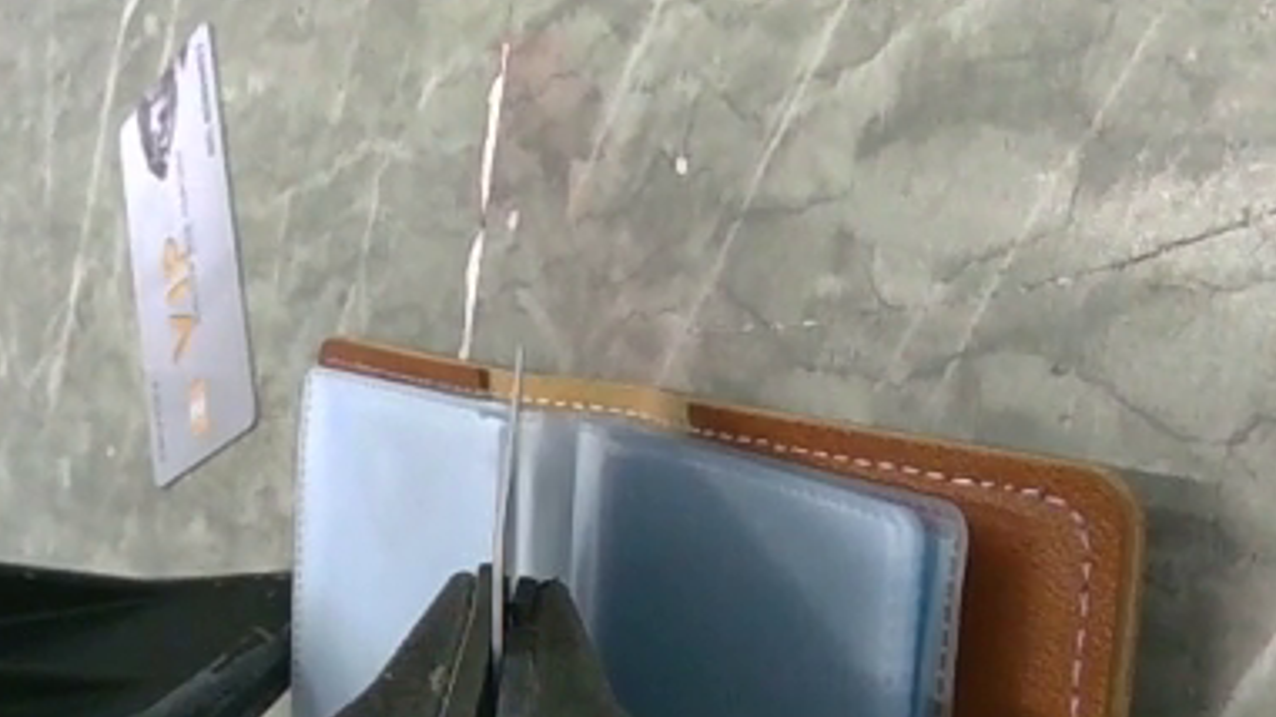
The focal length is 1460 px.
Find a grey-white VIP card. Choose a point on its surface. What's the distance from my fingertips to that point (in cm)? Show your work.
Where the fingertips would meet: at (509, 608), depth ~ 14.9 cm
Grey-white VIP card: at (169, 145), depth ~ 31.3 cm
Forward = object depth - fingertip depth = 31.3 - 14.9 = 16.4 cm
Right of the fingertips ~ -8.0 cm
Down from the fingertips ~ -7.9 cm
Straight-line distance = sqrt(forward**2 + right**2 + down**2) = sqrt(16.4**2 + (-8.0)**2 + (-7.9)**2) = 19.9 cm
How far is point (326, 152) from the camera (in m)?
0.25
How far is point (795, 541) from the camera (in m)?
0.14
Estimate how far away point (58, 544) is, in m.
0.38
